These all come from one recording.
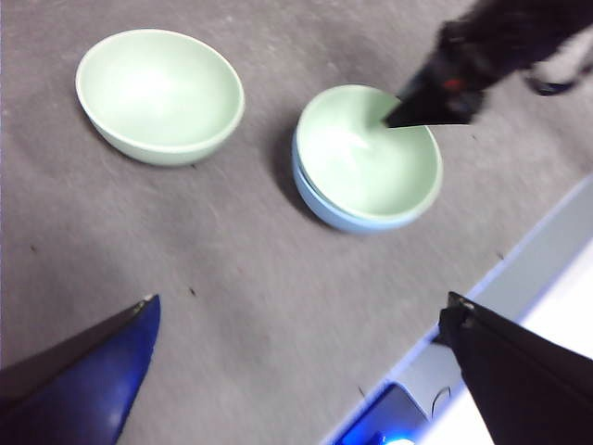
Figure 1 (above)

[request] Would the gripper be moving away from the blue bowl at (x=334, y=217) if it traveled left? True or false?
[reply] True.
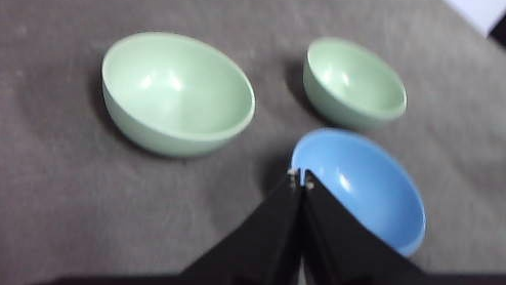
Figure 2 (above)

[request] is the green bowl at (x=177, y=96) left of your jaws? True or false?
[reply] True.
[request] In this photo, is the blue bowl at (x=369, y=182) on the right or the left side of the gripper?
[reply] Right.
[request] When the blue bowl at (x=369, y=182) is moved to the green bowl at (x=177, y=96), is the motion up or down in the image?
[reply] Up.
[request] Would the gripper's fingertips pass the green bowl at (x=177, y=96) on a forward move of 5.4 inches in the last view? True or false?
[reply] False.
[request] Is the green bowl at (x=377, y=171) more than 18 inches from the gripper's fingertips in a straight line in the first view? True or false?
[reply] False.
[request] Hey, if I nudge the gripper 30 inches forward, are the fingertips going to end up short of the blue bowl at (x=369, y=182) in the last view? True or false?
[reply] False.
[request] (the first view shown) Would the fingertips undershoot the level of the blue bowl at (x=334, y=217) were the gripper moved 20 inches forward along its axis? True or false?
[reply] False.
